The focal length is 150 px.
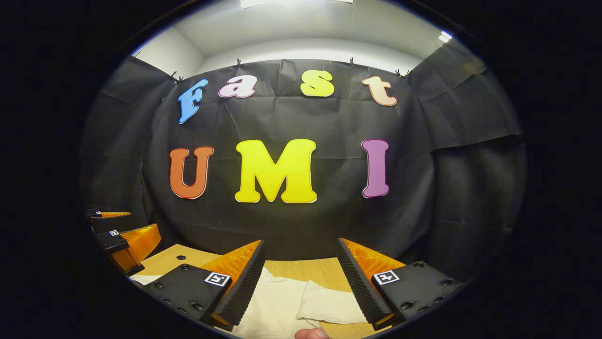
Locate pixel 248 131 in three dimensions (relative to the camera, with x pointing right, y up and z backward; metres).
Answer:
(-0.241, 0.212, -0.620)

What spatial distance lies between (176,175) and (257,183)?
17.37 inches

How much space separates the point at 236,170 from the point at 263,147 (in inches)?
6.35

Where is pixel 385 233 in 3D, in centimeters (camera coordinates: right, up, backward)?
(42.1, -34.6, -62.4)

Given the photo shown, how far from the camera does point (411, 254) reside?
2.067ft

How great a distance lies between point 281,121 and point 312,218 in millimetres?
486

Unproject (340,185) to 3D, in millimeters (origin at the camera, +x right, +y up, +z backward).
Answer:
(160, -60, -623)

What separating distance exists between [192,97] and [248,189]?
2.253ft

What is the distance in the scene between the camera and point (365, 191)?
626 millimetres

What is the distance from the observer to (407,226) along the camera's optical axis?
623mm

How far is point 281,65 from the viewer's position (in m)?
0.639

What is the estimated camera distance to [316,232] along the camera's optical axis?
0.599 metres

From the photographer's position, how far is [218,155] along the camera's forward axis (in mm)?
608

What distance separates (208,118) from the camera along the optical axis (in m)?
0.622

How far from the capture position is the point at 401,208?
2.089ft

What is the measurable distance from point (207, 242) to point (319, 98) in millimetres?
995

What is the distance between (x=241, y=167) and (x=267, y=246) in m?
0.402

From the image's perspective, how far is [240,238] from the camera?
1.881 feet
